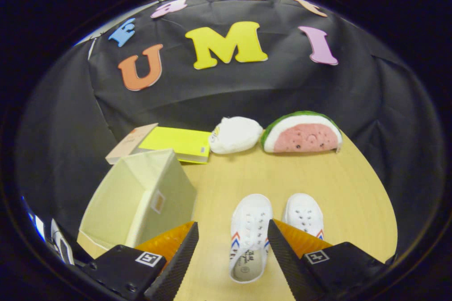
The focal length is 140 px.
Can you estimate how wide the white plush toy actually is? 7.2 in
how far is the cream fabric storage box at pixel 141,202 from the white shoe at pixel 302,215 in real life 17.1 in
